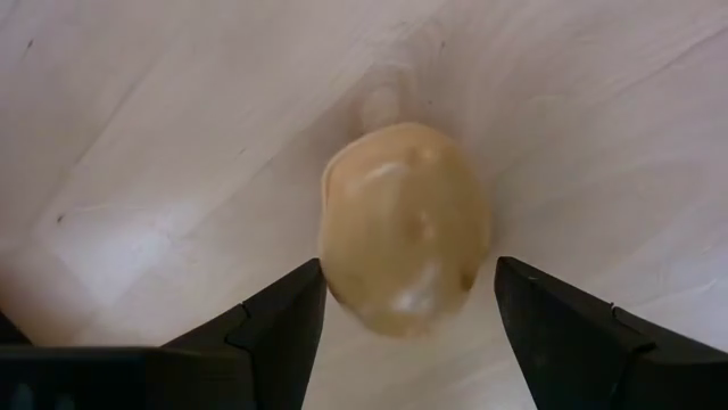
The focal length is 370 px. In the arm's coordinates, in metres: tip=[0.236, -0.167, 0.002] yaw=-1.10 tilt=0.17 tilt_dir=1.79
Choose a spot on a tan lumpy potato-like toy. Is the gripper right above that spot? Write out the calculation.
Tan lumpy potato-like toy: pixel (405, 220)
Going straight down, the gripper lands at: (401, 273)
Gap right in the picture: about 0.001 m
Gap up in the picture: about 0.021 m
Picture right, in the arm's axes = (cos(yaw), sin(yaw)) = (cos(-1.10), sin(-1.10)) = (0.454, -0.891)
Picture up, in the arm's axes = (-sin(yaw), cos(yaw)) = (0.891, 0.454)
Move = gap right * picture right + gap up * picture up = 0.001 * (0.454, -0.891) + 0.021 * (0.891, 0.454) = (0.019, 0.009) m
New position = tip + move = (0.236, -0.167) + (0.019, 0.009) = (0.255, -0.158) m
Distance to move = sqrt(0.019^2 + 0.009^2) = 0.021 m
Lined up (within 0.02 m)? 0.021 >= 0.02, so no
